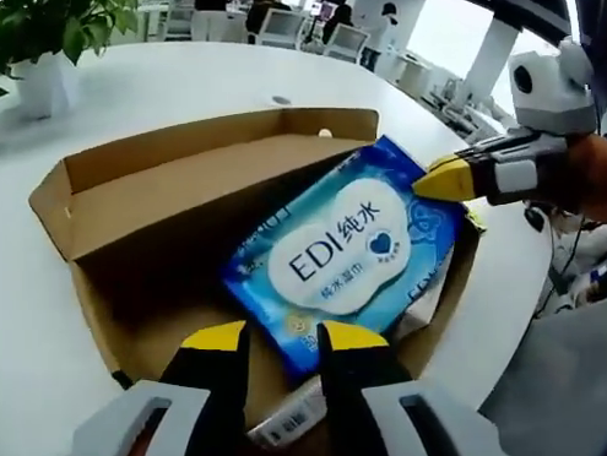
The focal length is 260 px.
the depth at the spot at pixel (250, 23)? It's 198 centimeters away.
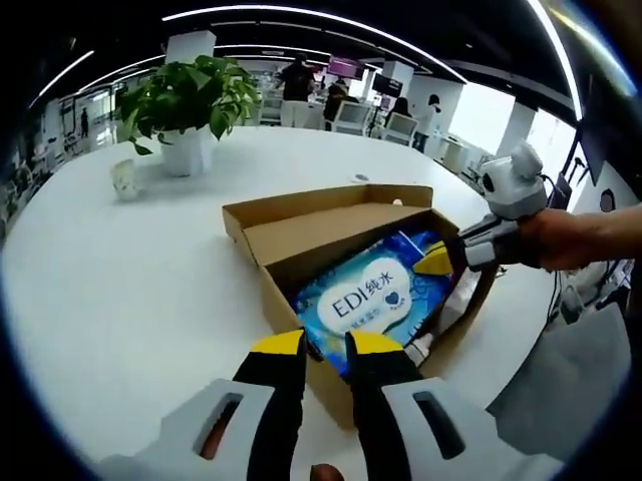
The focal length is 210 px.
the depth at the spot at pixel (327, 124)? It's 264 centimeters away.
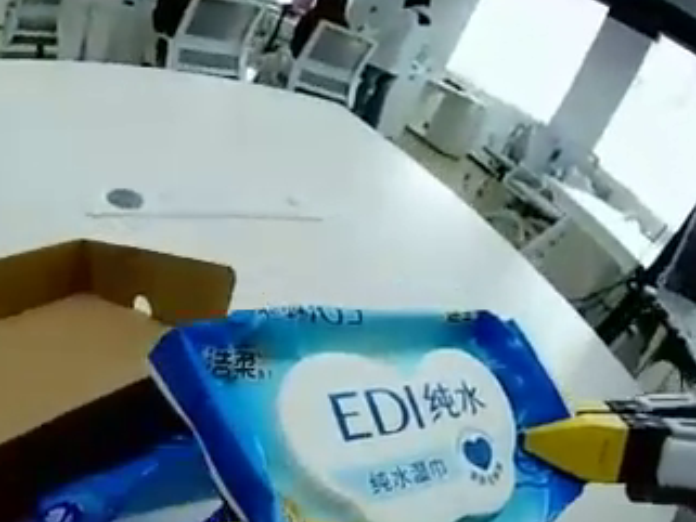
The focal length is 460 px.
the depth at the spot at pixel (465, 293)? It's 59 centimeters away.
